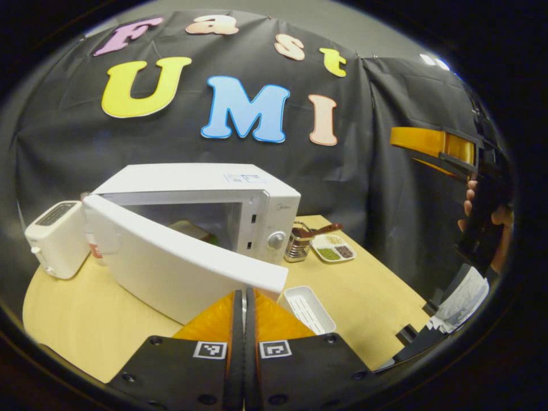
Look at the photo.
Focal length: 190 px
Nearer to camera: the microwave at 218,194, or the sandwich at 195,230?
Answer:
microwave
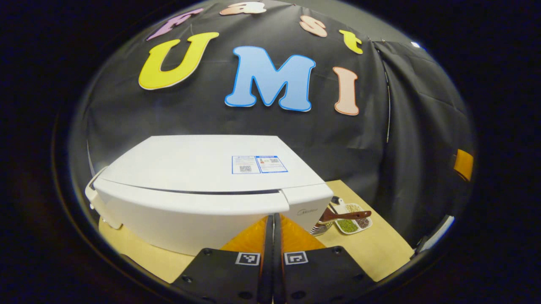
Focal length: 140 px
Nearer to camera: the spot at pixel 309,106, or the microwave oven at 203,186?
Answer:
microwave oven at 203,186
